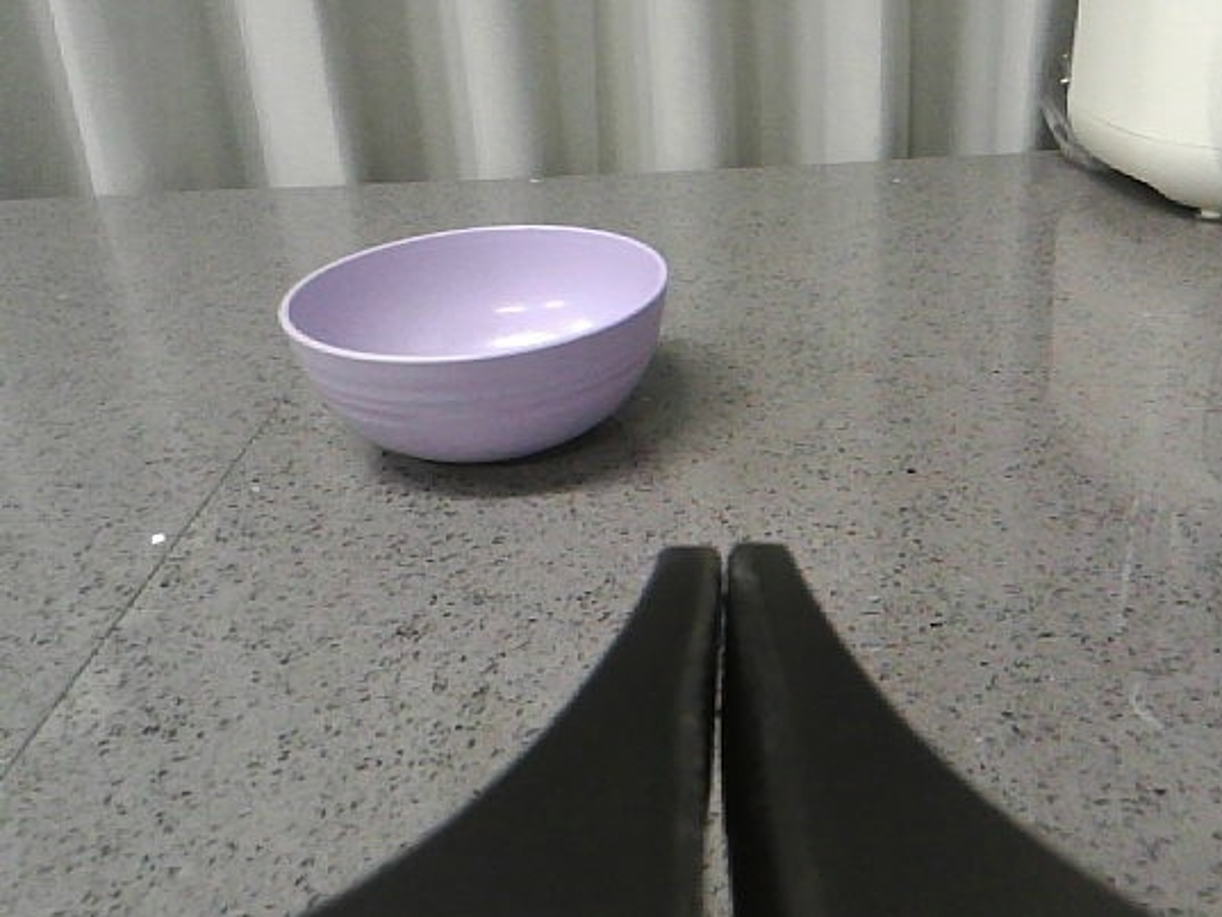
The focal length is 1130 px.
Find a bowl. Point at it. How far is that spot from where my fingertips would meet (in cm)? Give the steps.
Where the fingertips would meet: pixel (728, 627), depth ≈ 12.0 cm
Bowl: pixel (467, 372), depth ≈ 34.1 cm
Forward = object depth − fingertip depth = 34.1 − 12.0 = 22.1 cm
Right of the fingertips ≈ -7.9 cm
Down from the fingertips ≈ -2.2 cm
Straight-line distance = √(forward² + right² + down²) = √(22.1² + (-7.9)² + (-2.2)²) = 23.6 cm
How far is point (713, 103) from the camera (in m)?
0.76
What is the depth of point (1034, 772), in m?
0.26
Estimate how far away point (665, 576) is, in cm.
10.7
